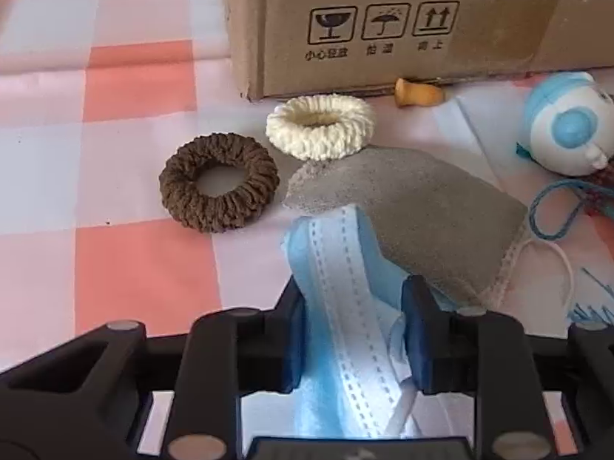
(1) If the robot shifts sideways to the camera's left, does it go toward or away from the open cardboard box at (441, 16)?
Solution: away from
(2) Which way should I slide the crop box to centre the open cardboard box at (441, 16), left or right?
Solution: right
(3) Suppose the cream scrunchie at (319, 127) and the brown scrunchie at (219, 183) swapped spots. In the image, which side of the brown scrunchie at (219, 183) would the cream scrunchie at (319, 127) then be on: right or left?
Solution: left
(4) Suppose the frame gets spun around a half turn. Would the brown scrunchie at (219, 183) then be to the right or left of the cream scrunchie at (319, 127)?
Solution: right
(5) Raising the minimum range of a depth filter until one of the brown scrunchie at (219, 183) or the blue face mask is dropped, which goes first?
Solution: the blue face mask
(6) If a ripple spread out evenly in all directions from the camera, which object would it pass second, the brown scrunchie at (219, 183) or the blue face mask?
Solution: the brown scrunchie
